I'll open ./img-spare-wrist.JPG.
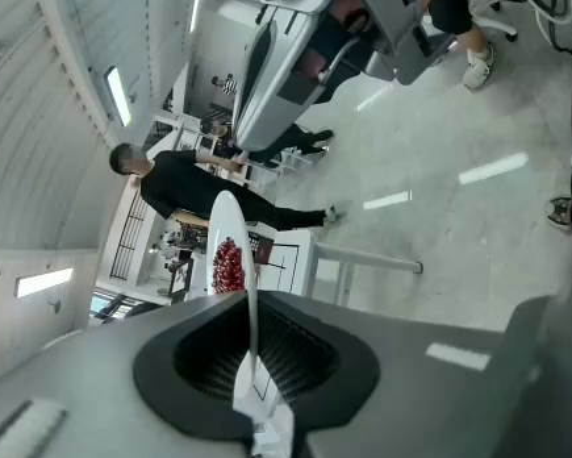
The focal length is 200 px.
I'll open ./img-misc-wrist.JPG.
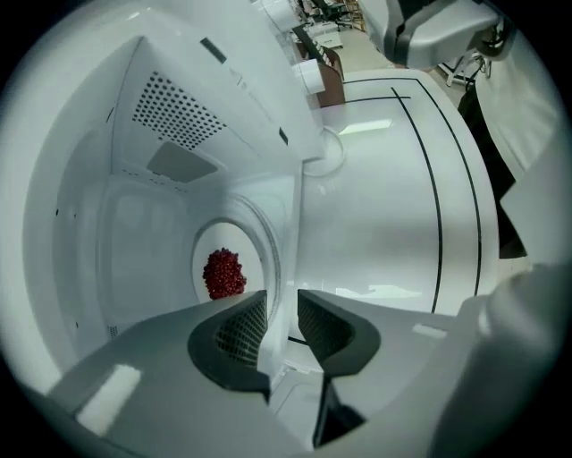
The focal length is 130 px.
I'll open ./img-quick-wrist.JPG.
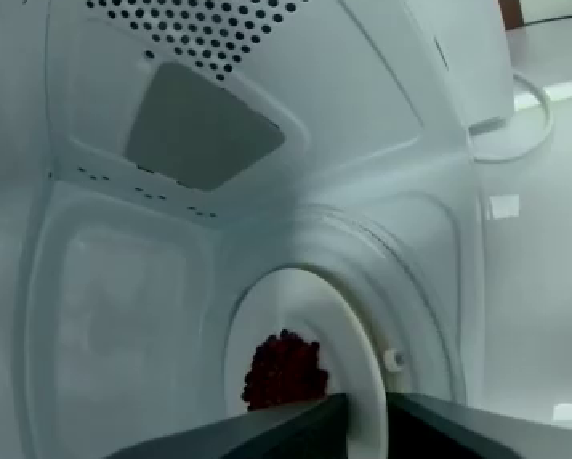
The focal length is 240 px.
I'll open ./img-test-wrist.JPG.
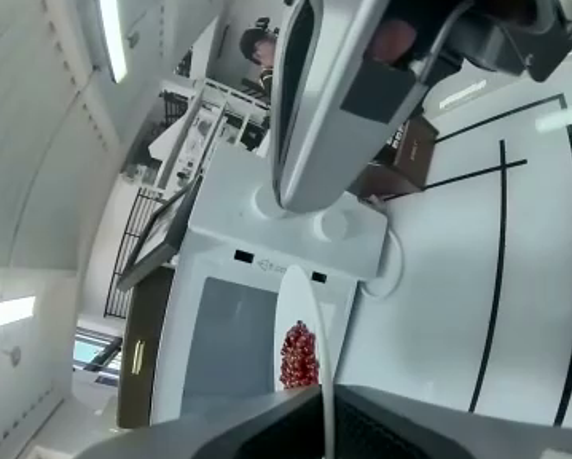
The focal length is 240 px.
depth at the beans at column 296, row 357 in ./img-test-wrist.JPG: 132 mm.
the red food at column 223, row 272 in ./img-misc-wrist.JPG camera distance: 179 mm.
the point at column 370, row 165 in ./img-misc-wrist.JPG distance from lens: 170 mm.
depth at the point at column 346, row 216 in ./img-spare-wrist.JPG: 1589 mm.
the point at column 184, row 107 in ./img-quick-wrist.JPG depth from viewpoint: 114 mm.
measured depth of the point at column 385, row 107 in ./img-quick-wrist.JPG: 94 mm.
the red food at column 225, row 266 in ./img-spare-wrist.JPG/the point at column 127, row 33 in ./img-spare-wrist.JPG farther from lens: The point at column 127, row 33 in ./img-spare-wrist.JPG.
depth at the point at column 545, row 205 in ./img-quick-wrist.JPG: 93 mm.
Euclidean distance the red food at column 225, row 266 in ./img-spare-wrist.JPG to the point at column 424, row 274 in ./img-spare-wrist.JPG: 1146 mm.
